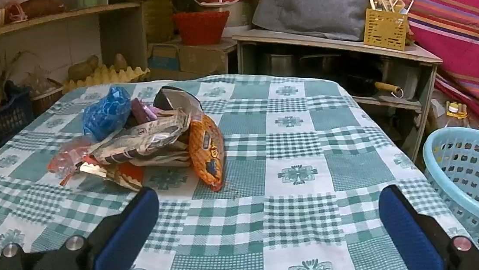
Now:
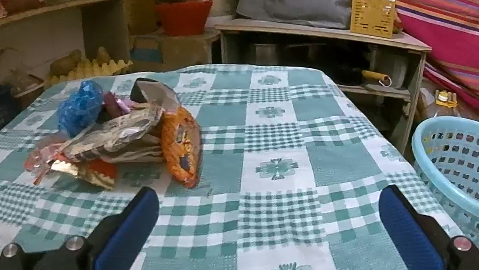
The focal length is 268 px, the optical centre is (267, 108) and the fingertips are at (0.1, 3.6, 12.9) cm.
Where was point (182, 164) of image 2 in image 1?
[209, 169]
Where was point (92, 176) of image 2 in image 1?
[120, 178]
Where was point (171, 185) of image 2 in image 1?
[197, 188]
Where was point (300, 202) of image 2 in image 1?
[320, 205]
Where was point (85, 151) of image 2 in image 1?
[116, 154]
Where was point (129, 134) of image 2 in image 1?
[161, 139]
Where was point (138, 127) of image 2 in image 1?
[168, 133]
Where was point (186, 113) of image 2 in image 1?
[210, 121]
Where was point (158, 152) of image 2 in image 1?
[185, 157]
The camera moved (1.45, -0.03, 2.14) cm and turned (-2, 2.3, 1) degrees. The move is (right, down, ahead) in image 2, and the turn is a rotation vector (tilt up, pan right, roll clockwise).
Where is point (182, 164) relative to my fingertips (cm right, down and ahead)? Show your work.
In image 1: (209, 169)
Lens distortion: too large to triangulate
Depth by eye ≈ 28.1 cm
Right of the camera ≈ -9.4 cm
Down from the camera ≈ 6.2 cm
From the fingertips = (right, down, depth) - fingertips = (-9.4, 6.2, 28.1) - (0.1, 3.6, 12.9) = (-9.5, 2.6, 15.2) cm
Between the fingers? no
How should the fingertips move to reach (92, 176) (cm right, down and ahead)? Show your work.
In image 1: (120, 178)
Lens distortion: too large to triangulate
Depth by eye ≈ 24.4 cm
Right of the camera ≈ -19.5 cm
Down from the camera ≈ 7.6 cm
From the fingertips = (right, down, depth) - fingertips = (-19.5, 7.6, 24.4) - (0.1, 3.6, 12.9) = (-19.6, 4.0, 11.5) cm
Between the fingers? no
